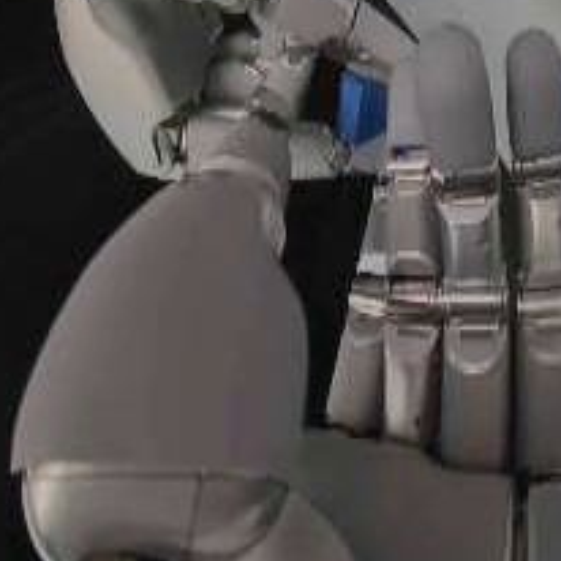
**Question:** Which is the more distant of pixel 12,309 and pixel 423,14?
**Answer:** pixel 12,309

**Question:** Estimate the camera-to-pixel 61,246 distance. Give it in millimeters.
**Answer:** approx. 764 mm

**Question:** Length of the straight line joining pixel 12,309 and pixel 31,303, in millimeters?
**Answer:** approx. 63 mm

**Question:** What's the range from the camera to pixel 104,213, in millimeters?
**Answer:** approx. 768 mm

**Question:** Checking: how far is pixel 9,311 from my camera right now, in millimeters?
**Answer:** approx. 732 mm

